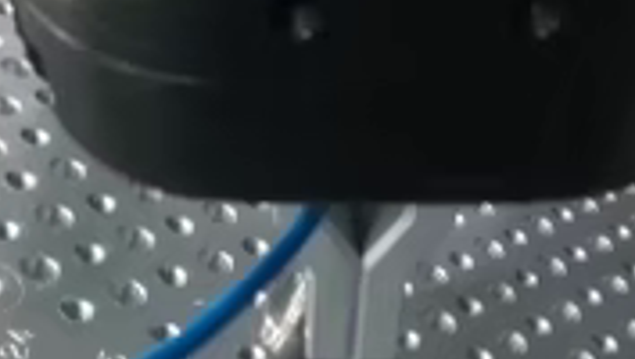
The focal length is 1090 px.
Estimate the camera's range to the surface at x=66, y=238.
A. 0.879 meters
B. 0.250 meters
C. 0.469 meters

B

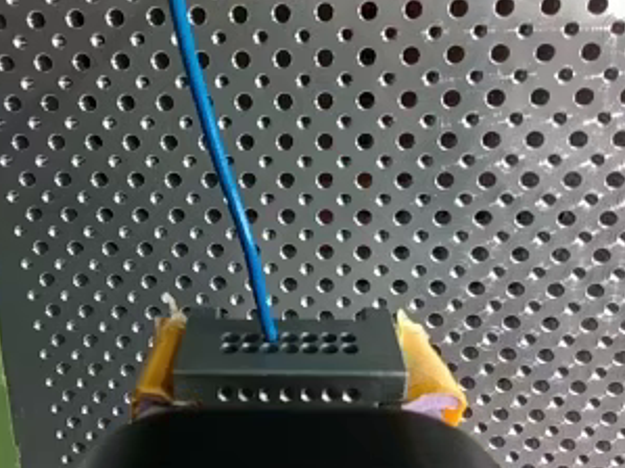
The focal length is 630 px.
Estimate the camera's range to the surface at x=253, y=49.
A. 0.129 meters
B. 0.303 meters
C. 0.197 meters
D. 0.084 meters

B

